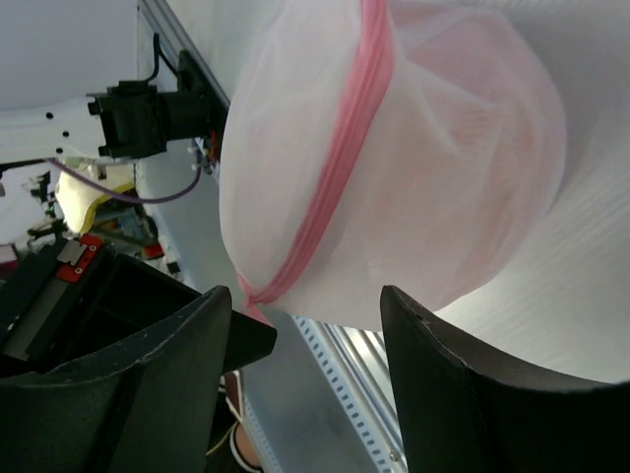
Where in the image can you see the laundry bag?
[325, 148]

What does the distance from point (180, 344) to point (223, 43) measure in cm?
45.4

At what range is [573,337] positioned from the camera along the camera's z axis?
0.706 feet

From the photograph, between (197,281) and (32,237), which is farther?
(32,237)

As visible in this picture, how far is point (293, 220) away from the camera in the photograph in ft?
0.490

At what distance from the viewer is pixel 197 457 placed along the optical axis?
0.334ft

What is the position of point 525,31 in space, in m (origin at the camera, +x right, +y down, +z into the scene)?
(0.107, -0.106, 0.193)

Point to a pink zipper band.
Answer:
(340,168)

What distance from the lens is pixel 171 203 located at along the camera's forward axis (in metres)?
0.817

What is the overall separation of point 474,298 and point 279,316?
12.56 inches

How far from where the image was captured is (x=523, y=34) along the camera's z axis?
194 mm

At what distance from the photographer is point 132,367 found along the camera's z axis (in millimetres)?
71

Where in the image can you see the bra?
[492,139]

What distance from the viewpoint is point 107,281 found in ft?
0.495

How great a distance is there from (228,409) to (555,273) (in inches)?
34.15

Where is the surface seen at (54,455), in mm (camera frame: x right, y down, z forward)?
(-35, 29, 51)

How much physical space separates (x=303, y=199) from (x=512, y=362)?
90 millimetres

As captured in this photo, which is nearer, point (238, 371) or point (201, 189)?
point (201, 189)

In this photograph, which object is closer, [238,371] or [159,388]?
[159,388]

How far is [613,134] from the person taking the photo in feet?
0.575
